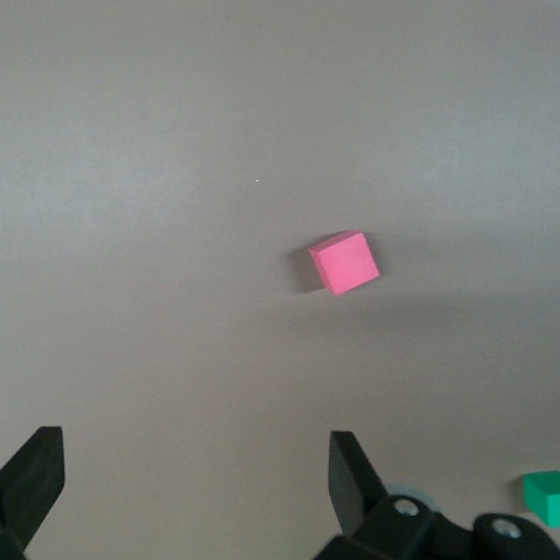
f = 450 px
The end effector points straight at the pink cube after shifting 15.5 cm to the right and 5.6 cm up.
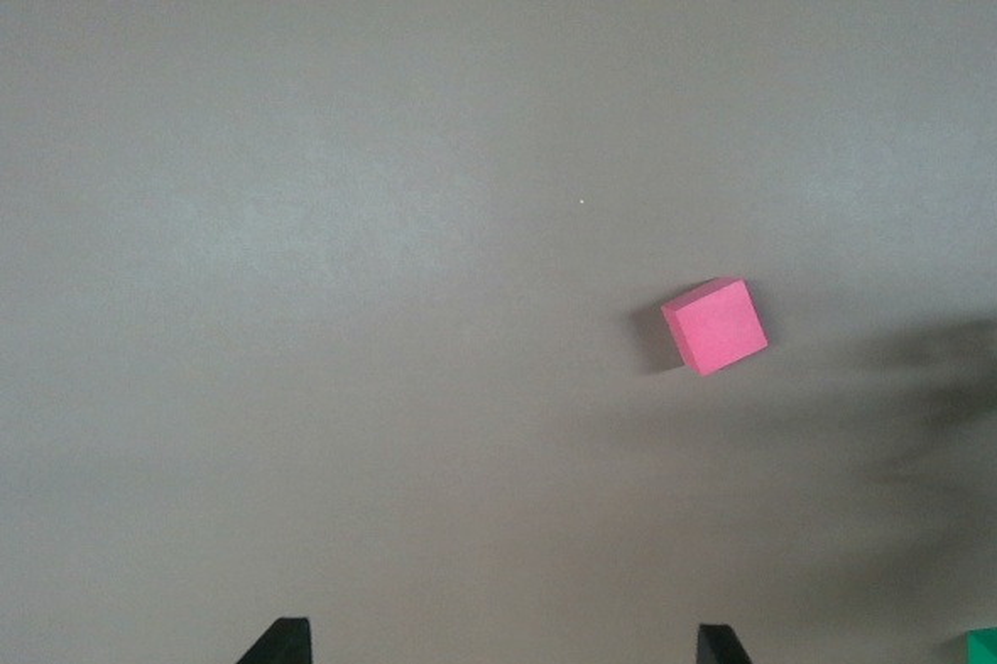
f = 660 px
The end effector points straight at the pink cube after shifting 14.3 cm to the right and 10.4 cm up.
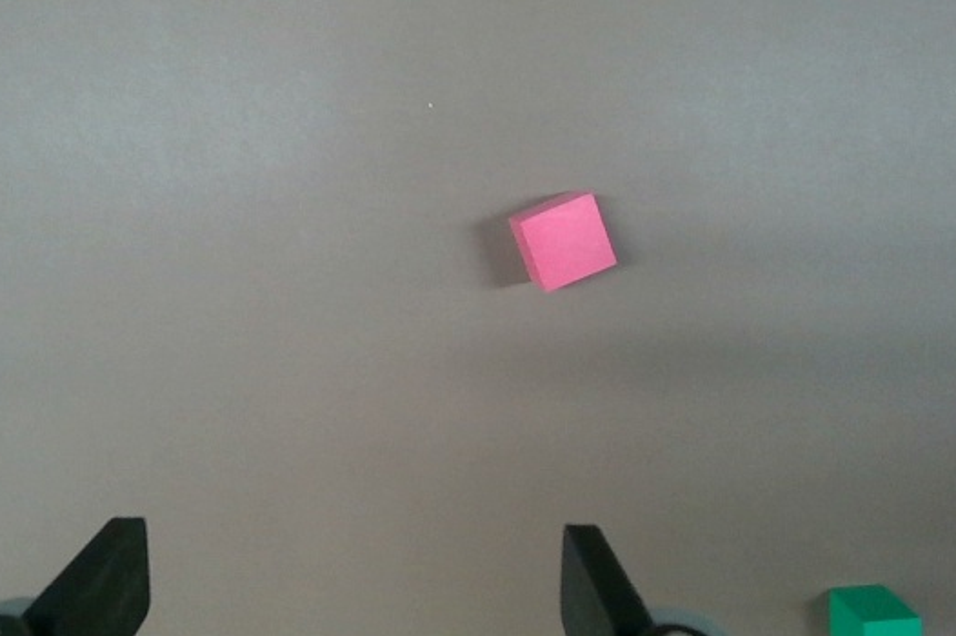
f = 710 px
The end effector points straight at the pink cube after shifting 13.3 cm to the right and 7.6 cm up.
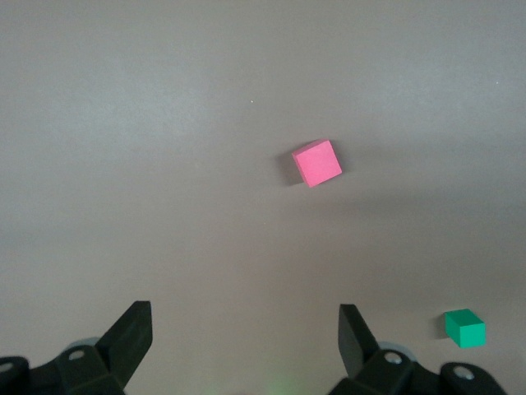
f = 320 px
The end effector points straight at the pink cube after shifting 9.3 cm to the right and 9.3 cm up.
